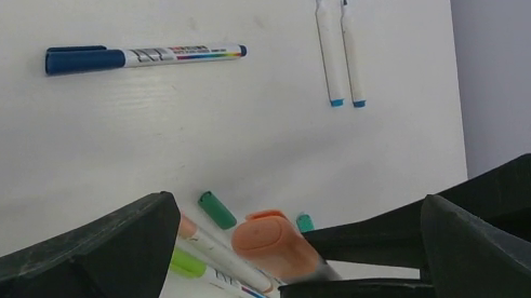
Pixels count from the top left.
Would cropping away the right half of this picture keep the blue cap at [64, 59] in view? Yes
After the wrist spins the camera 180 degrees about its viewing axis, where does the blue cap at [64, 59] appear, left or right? Right
